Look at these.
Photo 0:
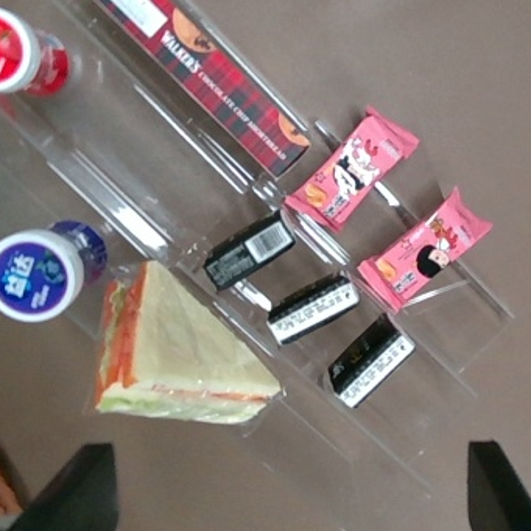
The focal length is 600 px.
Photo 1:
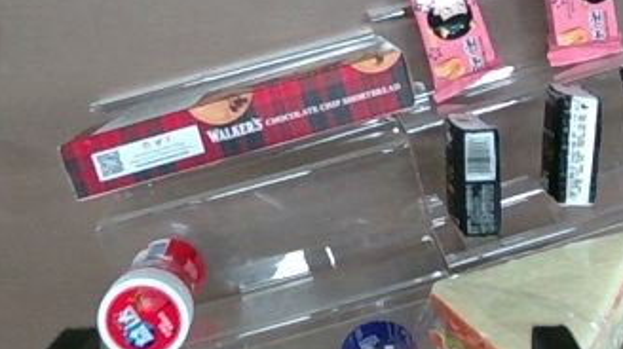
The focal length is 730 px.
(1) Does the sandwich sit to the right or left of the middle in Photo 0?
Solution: left
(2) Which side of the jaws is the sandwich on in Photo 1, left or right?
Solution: right
